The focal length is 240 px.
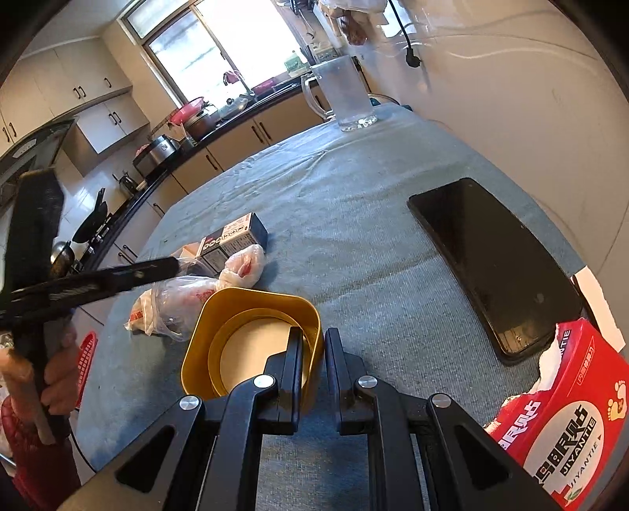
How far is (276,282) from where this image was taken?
220 mm

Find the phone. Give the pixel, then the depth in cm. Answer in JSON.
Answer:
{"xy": [495, 259], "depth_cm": 12.8}

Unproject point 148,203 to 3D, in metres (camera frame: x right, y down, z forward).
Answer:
(-0.990, -0.418, 1.196)

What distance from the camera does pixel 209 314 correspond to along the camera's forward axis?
0.118m

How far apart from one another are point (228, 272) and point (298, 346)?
11.9 cm

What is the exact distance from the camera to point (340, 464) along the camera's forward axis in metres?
0.101

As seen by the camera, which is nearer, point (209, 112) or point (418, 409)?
point (418, 409)

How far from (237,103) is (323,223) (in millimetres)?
1938

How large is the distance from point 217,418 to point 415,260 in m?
0.161

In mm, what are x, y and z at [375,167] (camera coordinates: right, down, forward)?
(82, -131, 275)

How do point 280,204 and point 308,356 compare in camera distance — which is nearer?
point 308,356

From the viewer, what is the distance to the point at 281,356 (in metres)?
0.097

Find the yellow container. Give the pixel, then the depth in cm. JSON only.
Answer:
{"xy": [251, 314], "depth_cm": 12.8}

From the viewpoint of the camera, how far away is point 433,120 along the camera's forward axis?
1.762ft

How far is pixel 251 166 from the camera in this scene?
0.499m

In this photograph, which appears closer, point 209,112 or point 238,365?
point 238,365

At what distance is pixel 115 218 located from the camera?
111.6 centimetres

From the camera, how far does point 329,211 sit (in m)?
0.256

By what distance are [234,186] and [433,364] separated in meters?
0.468
